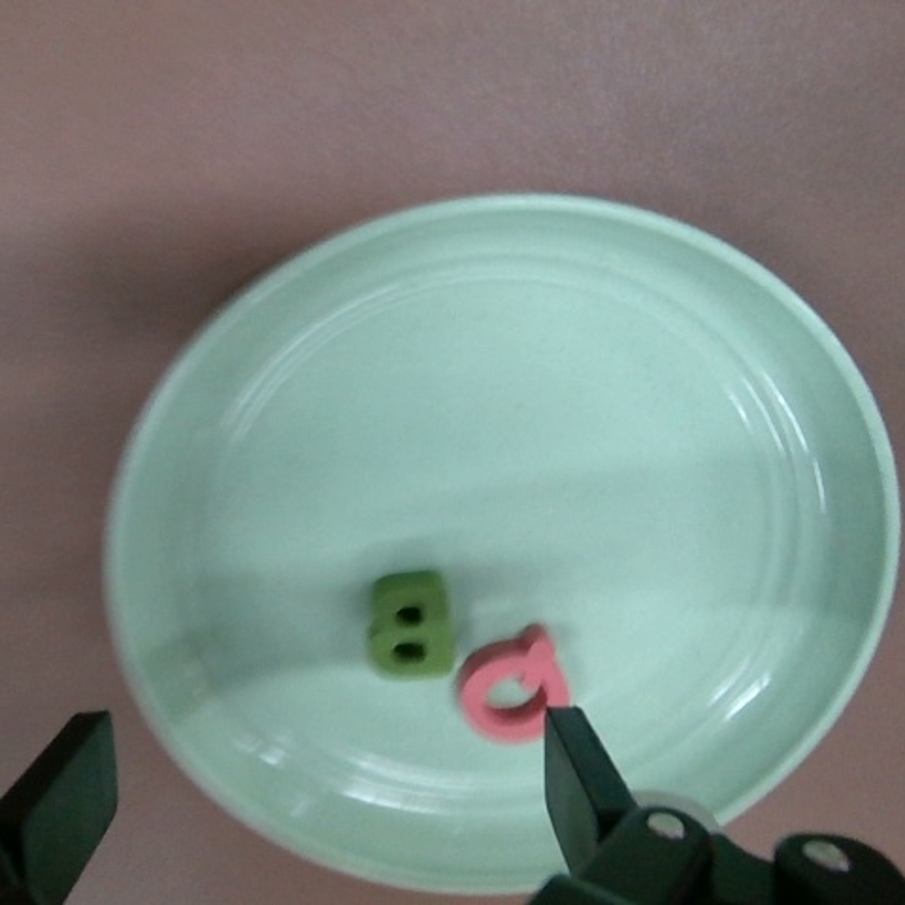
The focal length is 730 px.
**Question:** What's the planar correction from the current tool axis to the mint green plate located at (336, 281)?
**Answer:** 0.001 m right, 0.099 m up

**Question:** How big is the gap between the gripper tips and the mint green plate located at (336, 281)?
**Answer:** about 0.101 m

